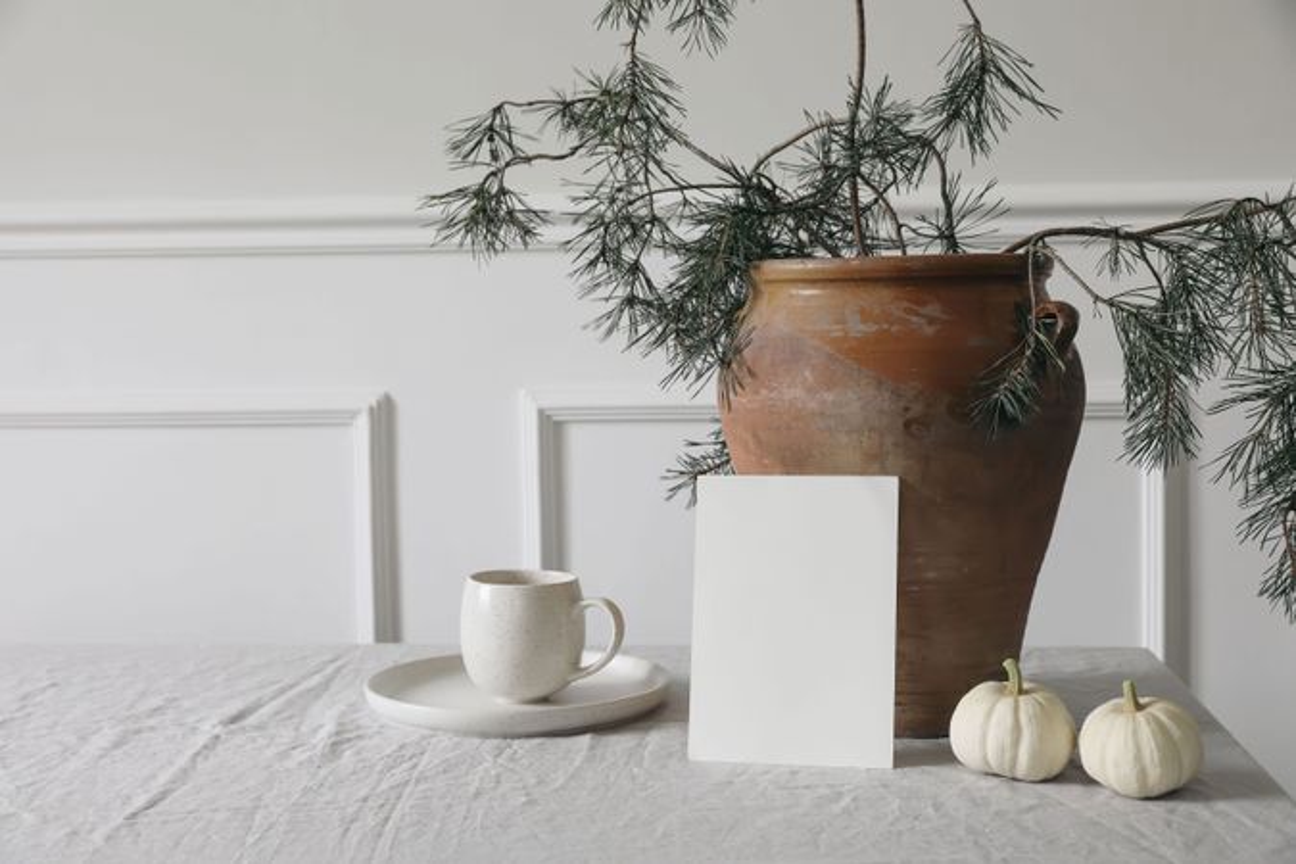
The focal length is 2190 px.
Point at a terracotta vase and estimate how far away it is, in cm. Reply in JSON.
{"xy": [922, 432], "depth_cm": 142.2}
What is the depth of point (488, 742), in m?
1.49
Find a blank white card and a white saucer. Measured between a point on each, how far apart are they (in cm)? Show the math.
Blank white card: at (793, 619), depth ~ 144.2 cm
White saucer: at (496, 719), depth ~ 148.8 cm
Difference across the image ~ 21.2 cm
Depth difference = 148.8 - 144.2 = 4.6 cm
Distance = sqrt(difference across the image**2 + depth difference**2) = sqrt(21.2**2 + 4.6**2) = 21.7 cm
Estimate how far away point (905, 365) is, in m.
1.42
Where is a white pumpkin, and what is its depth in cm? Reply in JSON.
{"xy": [1012, 728], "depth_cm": 136.9}
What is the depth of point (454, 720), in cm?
149.3
